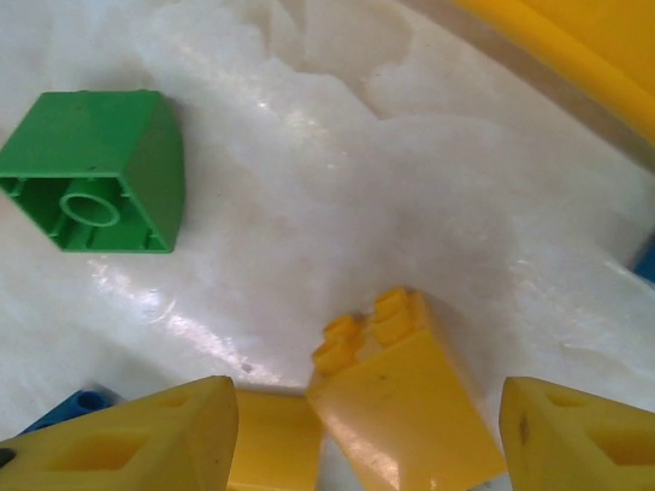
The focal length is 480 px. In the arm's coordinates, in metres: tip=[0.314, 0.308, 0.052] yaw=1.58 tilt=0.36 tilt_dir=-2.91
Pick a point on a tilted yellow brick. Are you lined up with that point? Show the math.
Tilted yellow brick: pixel (402, 409)
Going straight down, the gripper lands at: (372, 377)
Offset right in the picture ~ 0.007 m
Offset up in the picture ~ -0.008 m
Picture right, in the arm's axes = (cos(yaw), sin(yaw)) = (cos(1.58), sin(1.58)) = (-0.009, 1.000)
Picture up, in the arm's axes = (-sin(yaw), cos(yaw)) = (-1.000, -0.009)
Move = offset right * picture right + offset up * picture up = 0.007 * (-0.009, 1.000) + (-0.008) * (-1.000, -0.009) = (0.008, 0.007) m
New position = tip + move = (0.314, 0.308) + (0.008, 0.007) = (0.322, 0.315) m
Length of the move = sqrt(0.008**2 + 0.007**2) = 0.011 m
Lined up (within 0.02 m)? 0.011 < 0.02, so yes
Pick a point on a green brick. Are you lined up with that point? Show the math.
Green brick: pixel (95, 175)
Going straight down, the gripper lands at: (372, 377)
Offset right in the picture ~ -0.060 m
Offset up in the picture ~ 0.044 m
Picture right, in the arm's axes = (cos(yaw), sin(yaw)) = (cos(1.58), sin(1.58)) = (-0.009, 1.000)
Picture up, in the arm's axes = (-sin(yaw), cos(yaw)) = (-1.000, -0.009)
Move = offset right * picture right + offset up * picture up = -0.060 * (-0.009, 1.000) + 0.044 * (-1.000, -0.009) = (-0.043, -0.060) m
New position = tip + move = (0.314, 0.308) + (-0.043, -0.060) = (0.271, 0.248) m
Length of the move = sqrt((-0.043)**2 + (-0.060)**2) = 0.074 m
Lined up (within 0.02 m)? 0.074 >= 0.02, so no
